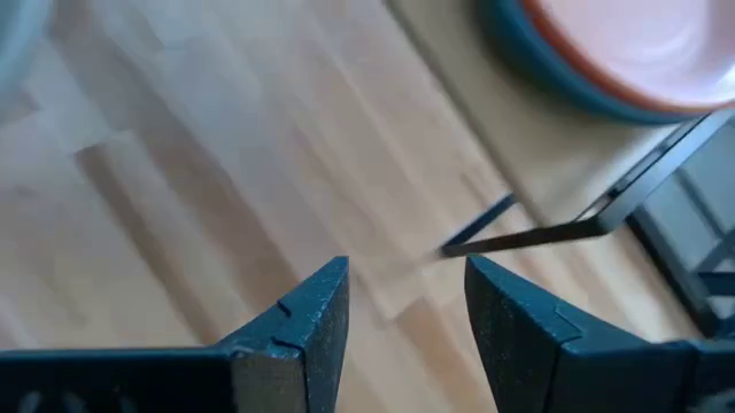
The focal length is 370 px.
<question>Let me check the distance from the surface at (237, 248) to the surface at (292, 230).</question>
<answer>approx. 4.6 centimetres</answer>
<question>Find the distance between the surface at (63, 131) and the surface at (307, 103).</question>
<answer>approx. 18.7 centimetres</answer>
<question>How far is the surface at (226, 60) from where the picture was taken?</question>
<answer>approx. 32.2 centimetres</answer>
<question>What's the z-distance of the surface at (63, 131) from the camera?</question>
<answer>approx. 27.8 centimetres</answer>
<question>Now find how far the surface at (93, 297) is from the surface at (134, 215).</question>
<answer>approx. 6.4 centimetres</answer>
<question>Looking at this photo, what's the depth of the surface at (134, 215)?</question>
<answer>approx. 28.1 centimetres</answer>
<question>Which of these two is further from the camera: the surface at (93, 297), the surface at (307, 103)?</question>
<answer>the surface at (307, 103)</answer>
